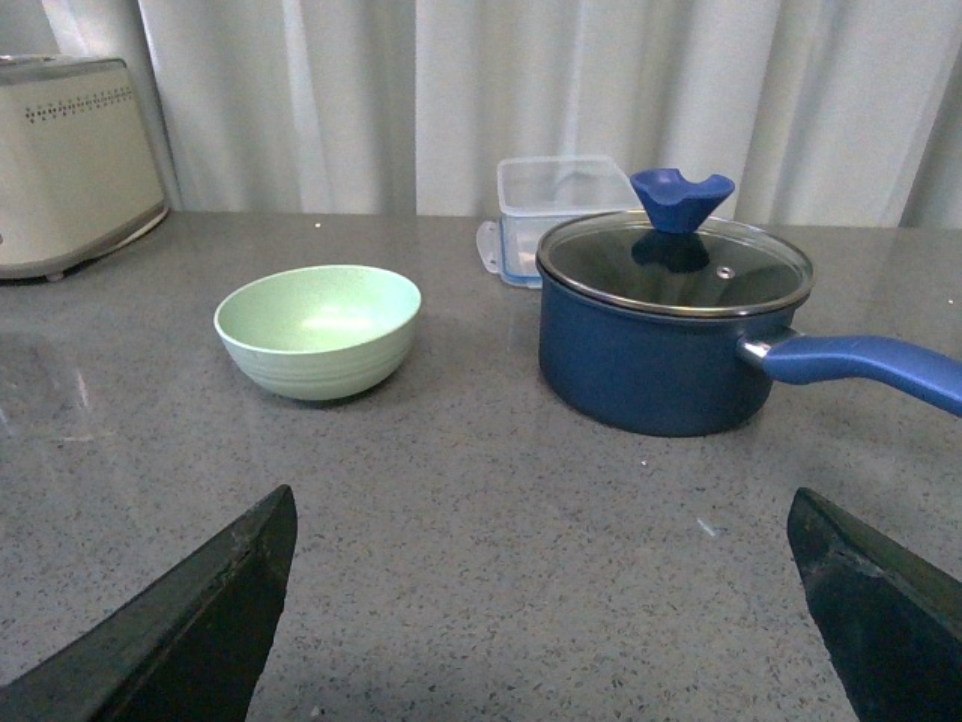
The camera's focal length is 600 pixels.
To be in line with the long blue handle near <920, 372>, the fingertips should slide 0.181 m right.
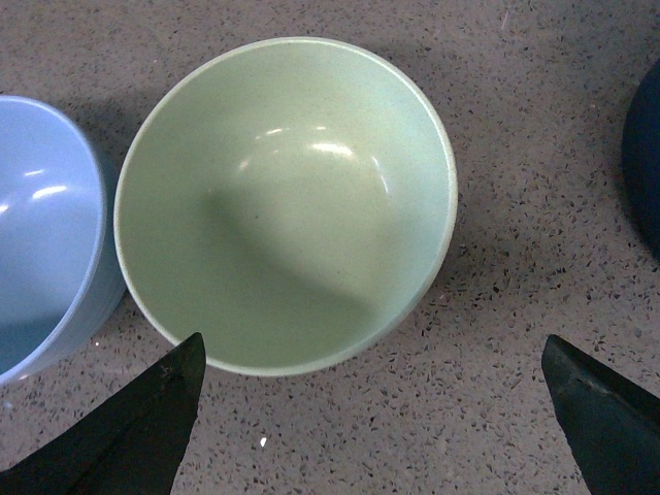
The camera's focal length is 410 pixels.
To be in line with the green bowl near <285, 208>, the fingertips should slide 0.031 m left.
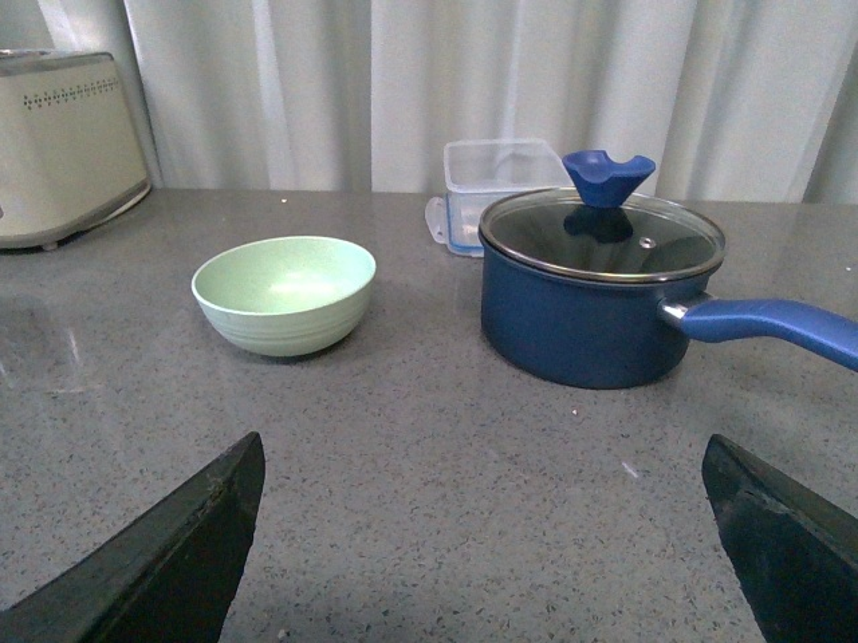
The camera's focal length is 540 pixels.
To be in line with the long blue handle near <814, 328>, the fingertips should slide 0.179 m right.
